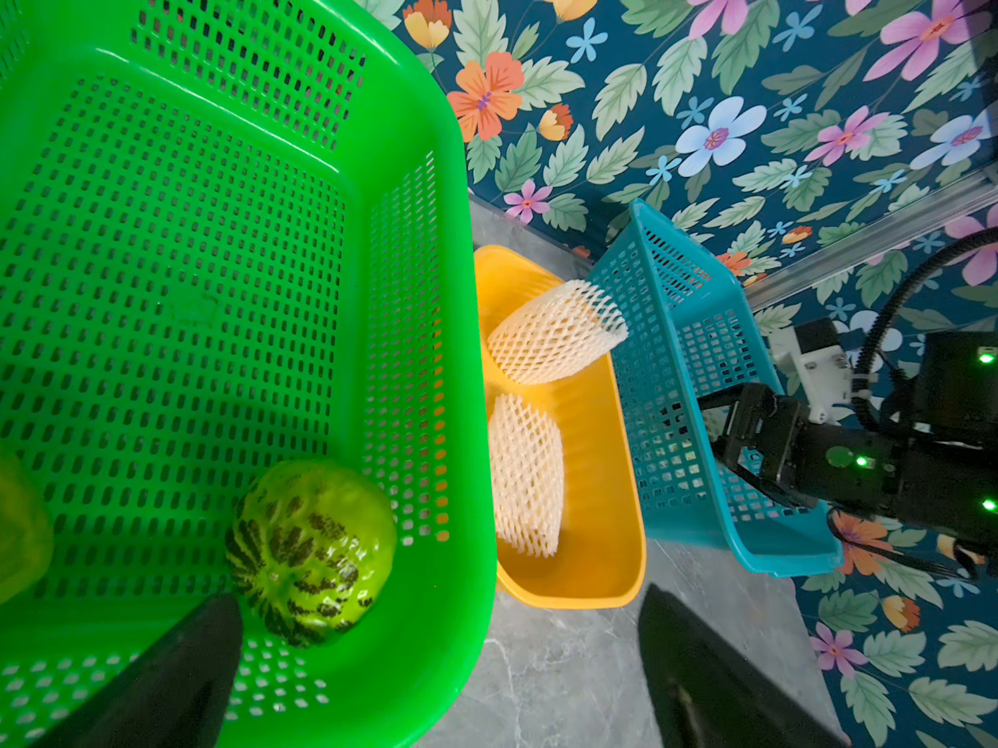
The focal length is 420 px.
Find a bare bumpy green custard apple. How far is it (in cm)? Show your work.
Location: (310, 551)
Endpoints: (241, 506), (378, 593)
Apparent span = √((378 − 241)² + (593 − 506)²) = 162 px
Actual span ≈ 6.7 cm
Depth = focal length × actual span / apparent span = 420 × 6.7 / 162 = 17.4 cm
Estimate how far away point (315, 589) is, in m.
0.164
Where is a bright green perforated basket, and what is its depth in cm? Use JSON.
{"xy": [128, 258], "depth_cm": 23.0}
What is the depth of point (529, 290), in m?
0.376
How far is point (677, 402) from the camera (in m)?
0.364
